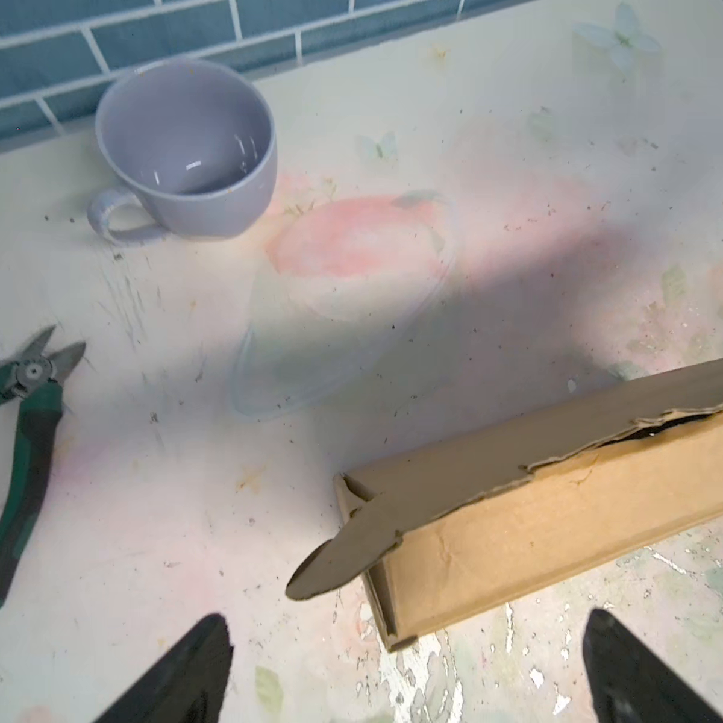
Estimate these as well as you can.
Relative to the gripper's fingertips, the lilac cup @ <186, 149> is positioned 172 millimeters left, 107 millimeters up and 321 millimeters forward.
